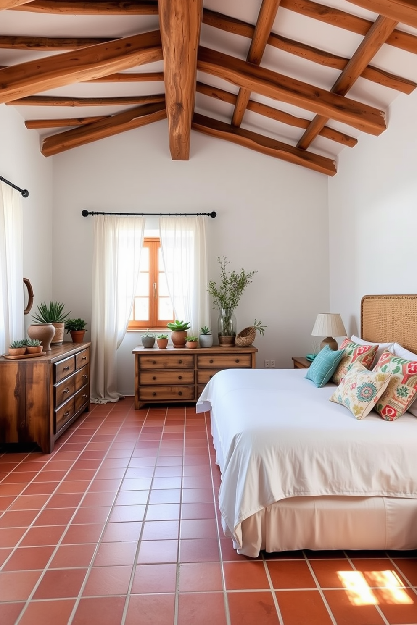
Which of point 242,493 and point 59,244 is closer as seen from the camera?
point 242,493

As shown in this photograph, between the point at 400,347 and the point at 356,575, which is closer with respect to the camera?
the point at 356,575

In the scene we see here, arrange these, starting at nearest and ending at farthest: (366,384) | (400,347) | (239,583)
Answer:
(239,583)
(366,384)
(400,347)

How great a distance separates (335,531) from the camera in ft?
6.35

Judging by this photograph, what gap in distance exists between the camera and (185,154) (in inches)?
191

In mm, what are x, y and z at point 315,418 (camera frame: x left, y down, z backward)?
(-576, 567, -2176)

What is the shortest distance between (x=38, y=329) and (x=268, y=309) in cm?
275

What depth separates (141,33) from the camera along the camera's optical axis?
10.6 ft

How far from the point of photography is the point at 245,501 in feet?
6.11

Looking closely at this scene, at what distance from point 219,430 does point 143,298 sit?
287 cm

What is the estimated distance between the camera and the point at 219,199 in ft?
16.7

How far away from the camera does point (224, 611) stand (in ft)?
5.24

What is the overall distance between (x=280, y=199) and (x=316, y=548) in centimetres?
412

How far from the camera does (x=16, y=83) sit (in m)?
3.01

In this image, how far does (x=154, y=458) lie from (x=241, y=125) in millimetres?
3900

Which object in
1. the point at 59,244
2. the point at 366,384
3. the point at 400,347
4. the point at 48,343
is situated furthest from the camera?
the point at 59,244

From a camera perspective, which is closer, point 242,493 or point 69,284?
point 242,493

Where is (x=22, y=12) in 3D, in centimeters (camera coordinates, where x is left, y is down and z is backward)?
(127, -204, -277)

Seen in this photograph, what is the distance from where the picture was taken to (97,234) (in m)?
4.86

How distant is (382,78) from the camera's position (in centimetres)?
319

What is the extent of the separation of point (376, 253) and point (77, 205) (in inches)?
137

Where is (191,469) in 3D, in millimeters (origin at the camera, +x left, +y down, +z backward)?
(120, 1132, -2926)

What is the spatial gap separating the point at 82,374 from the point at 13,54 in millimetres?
2875
